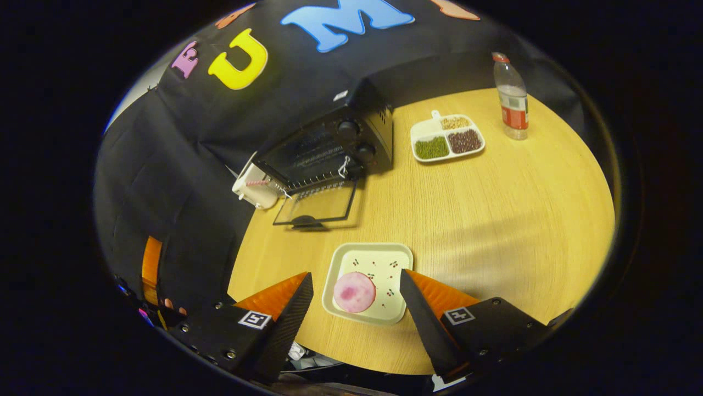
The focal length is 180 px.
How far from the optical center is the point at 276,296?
9.5 cm

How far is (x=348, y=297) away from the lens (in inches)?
9.62

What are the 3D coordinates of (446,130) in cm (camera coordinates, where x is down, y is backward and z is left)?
(-17.8, -31.9, -20.1)

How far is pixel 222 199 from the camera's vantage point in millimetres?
1020

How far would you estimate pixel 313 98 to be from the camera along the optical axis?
0.525m

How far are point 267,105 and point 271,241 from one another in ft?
1.975

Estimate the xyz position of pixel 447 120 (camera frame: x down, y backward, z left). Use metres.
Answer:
(-0.216, -0.333, -0.219)

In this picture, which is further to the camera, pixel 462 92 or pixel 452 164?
pixel 462 92

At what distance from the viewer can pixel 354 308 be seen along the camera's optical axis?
227mm

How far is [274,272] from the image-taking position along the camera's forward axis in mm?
394

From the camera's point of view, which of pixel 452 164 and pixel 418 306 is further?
pixel 452 164

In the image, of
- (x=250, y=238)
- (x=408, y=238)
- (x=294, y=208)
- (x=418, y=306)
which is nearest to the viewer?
(x=418, y=306)

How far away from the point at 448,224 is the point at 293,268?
1.106ft

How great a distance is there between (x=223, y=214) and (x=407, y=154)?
1264 millimetres

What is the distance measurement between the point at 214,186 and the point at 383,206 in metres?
1.196

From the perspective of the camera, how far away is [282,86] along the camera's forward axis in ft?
1.566

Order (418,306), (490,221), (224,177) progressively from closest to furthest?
1. (418,306)
2. (490,221)
3. (224,177)

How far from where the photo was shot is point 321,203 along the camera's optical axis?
1.261ft

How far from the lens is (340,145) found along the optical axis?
1.058ft

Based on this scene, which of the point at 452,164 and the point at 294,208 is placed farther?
the point at 294,208

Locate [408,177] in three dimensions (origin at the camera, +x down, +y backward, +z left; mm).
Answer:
(-53, -331, -106)

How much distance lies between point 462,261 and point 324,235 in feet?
0.904

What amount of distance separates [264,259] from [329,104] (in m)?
0.488
